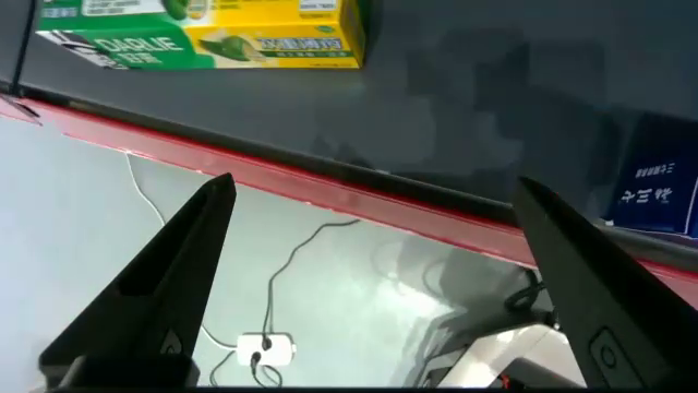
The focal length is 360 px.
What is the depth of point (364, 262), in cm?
106.7
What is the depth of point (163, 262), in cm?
9.5
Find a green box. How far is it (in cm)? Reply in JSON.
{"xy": [207, 32], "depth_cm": 18.3}
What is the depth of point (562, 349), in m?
0.742
